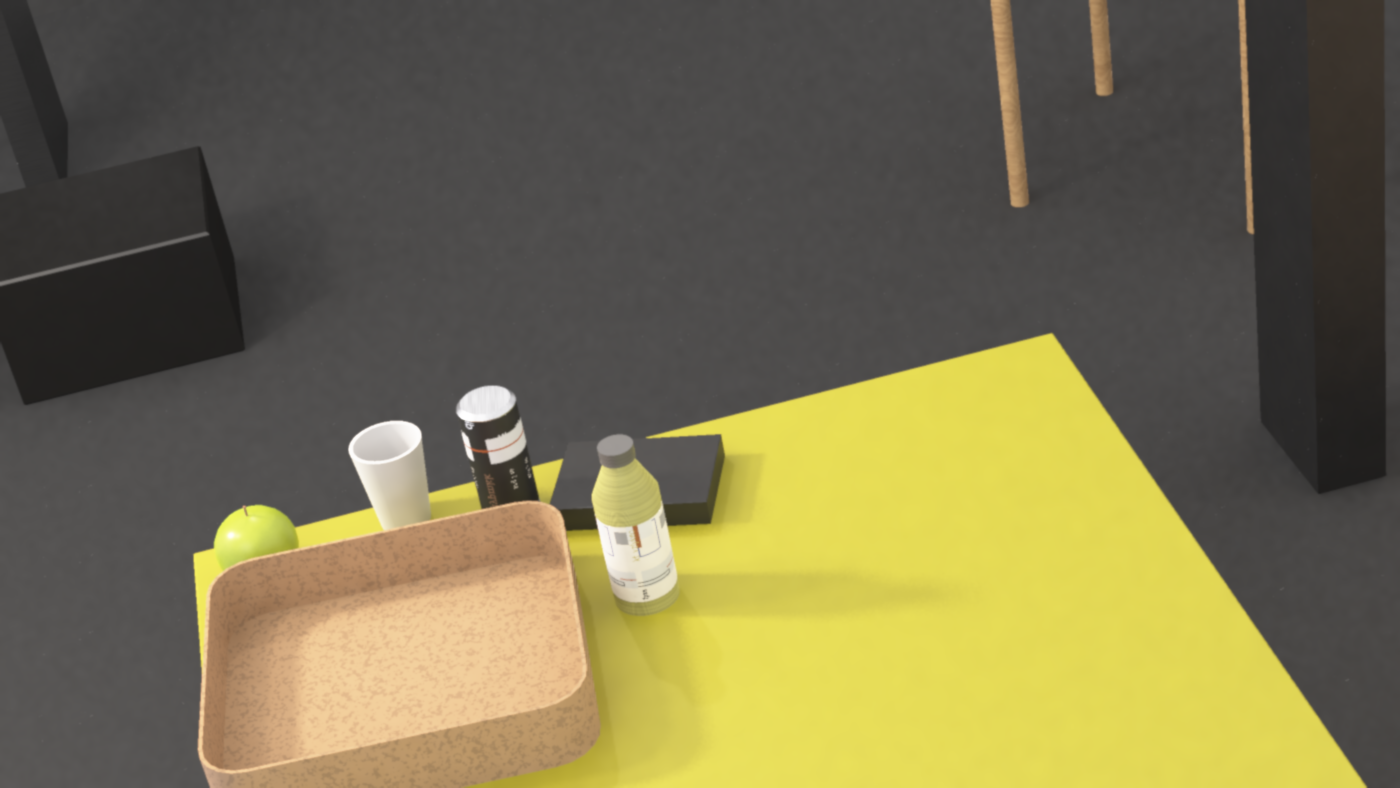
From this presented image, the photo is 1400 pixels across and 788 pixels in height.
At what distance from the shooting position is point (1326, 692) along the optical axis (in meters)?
2.762

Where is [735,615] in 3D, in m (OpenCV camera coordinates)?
(0.030, 0.186, 2.037)

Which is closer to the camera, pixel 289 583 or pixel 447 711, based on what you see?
pixel 447 711

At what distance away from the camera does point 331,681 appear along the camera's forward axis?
6.707 feet

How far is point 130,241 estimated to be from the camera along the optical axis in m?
3.694

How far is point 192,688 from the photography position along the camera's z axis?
3.100 meters

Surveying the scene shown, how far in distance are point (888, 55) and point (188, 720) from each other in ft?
6.206

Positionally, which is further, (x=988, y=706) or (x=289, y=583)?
(x=289, y=583)

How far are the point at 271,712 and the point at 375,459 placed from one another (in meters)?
0.291

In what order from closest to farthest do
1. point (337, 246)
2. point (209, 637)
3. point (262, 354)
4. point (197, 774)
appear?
point (209, 637) → point (197, 774) → point (262, 354) → point (337, 246)

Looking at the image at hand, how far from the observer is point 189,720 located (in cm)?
304.7

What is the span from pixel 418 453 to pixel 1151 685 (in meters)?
0.693

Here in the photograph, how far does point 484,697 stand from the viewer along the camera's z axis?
78.53 inches

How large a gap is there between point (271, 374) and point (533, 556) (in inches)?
65.63

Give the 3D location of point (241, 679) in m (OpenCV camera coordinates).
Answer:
(-0.391, 0.243, 2.066)

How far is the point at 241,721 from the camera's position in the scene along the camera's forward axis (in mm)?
2019

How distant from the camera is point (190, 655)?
3.159 m
